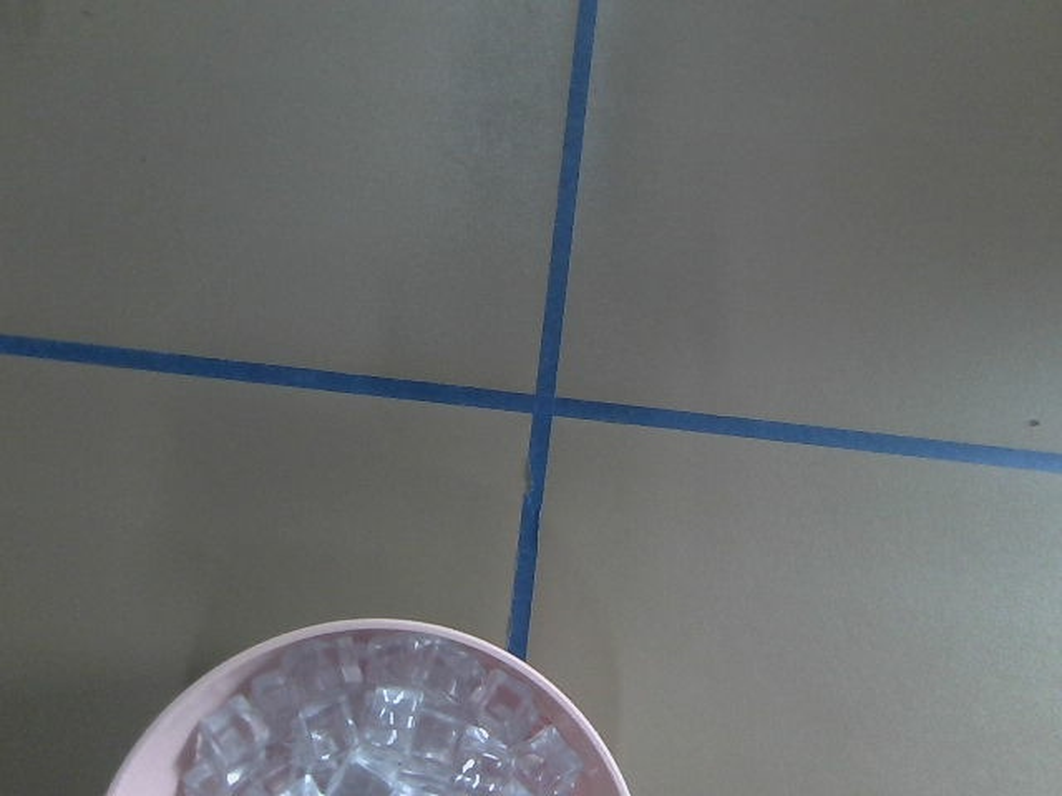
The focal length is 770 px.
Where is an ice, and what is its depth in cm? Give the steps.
Pixel: (503, 703)
Edges: (479, 686), (532, 727)
Apparent span = √((532 - 479)² + (727 - 686)²) = 67 px
Physical span ≈ 3.0 cm
Depth = focal length · physical span / apparent span = 770 · 3.0 / 67 = 34.5 cm
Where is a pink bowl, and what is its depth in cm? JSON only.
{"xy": [150, 771], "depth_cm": 28.8}
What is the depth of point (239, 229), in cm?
39.5
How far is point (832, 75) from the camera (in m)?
0.425
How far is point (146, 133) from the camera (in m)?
0.398
